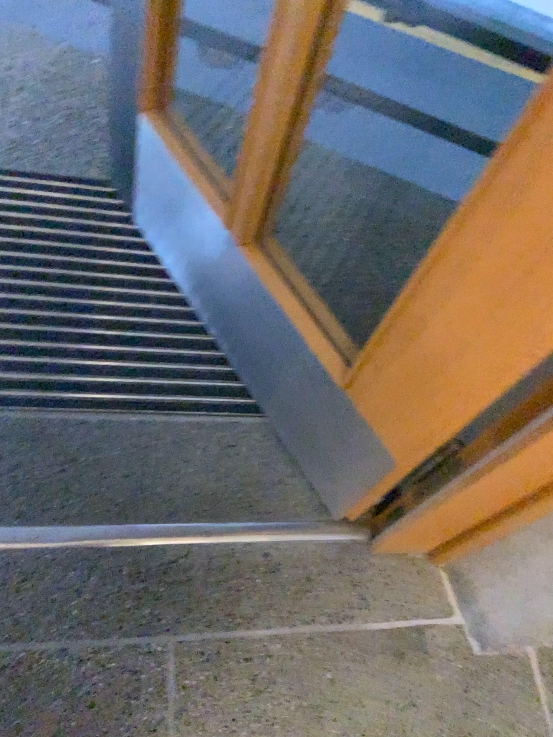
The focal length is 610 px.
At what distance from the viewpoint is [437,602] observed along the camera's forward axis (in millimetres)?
1185

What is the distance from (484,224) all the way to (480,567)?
0.72m

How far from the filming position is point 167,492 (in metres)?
1.18

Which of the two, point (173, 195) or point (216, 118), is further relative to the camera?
point (216, 118)

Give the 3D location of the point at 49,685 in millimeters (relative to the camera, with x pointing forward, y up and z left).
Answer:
(978, -517, 361)

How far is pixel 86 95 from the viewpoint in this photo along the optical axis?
65.7 inches

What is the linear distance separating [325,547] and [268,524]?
120 mm

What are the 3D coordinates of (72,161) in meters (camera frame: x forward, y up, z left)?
(1.54, 0.50, 0.51)

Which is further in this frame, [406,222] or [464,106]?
[464,106]

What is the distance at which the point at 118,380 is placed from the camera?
1.27 meters

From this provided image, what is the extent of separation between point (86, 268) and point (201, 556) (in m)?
0.69

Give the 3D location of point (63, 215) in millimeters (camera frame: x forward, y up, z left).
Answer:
(1445, 342, 499)

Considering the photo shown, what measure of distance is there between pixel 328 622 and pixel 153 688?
0.33 meters

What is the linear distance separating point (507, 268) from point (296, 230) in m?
1.01

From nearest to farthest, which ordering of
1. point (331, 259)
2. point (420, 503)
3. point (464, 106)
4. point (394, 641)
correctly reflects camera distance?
1. point (420, 503)
2. point (394, 641)
3. point (331, 259)
4. point (464, 106)

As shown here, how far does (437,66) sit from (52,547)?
11.9 feet

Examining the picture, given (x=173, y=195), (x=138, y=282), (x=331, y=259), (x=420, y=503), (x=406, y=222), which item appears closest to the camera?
(x=420, y=503)

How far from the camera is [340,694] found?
1.06 m

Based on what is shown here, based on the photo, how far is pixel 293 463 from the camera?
4.08ft

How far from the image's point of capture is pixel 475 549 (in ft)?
3.73

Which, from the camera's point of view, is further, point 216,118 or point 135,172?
point 216,118

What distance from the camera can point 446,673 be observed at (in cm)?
112

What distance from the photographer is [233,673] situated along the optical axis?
3.42ft
